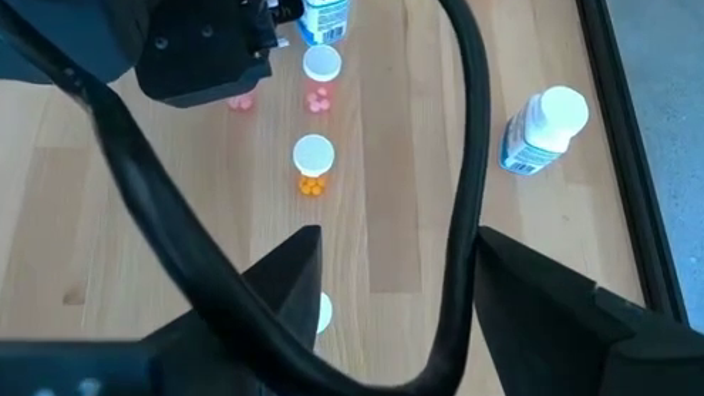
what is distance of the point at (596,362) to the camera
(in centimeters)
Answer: 6.2 centimeters
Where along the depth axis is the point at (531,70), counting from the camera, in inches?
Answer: 18.3 inches
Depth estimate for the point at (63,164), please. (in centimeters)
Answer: 38.4 centimeters
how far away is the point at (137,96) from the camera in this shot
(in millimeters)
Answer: 362 millimeters
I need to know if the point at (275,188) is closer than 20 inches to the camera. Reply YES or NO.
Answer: YES
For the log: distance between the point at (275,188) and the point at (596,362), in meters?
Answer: 0.307 meters
